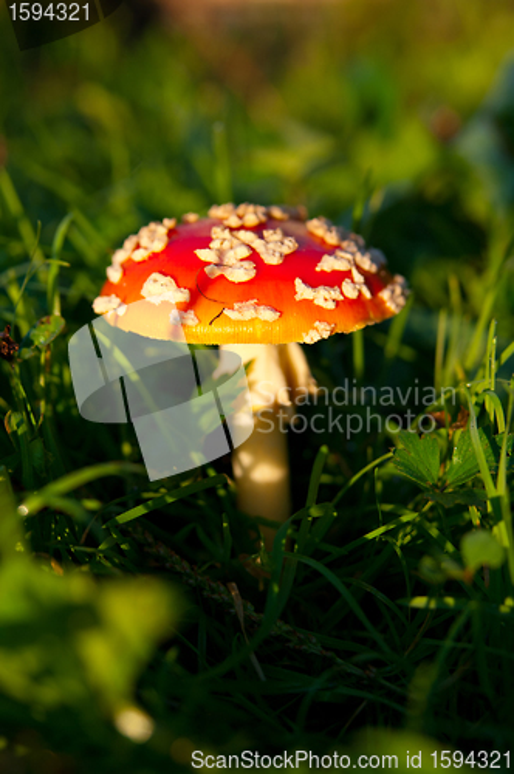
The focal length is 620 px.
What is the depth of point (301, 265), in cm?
18.2
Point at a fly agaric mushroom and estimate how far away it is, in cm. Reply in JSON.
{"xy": [251, 310], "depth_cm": 17.0}
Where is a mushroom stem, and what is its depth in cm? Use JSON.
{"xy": [268, 429], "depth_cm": 21.8}
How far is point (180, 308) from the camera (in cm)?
17.4
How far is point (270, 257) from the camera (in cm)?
18.0
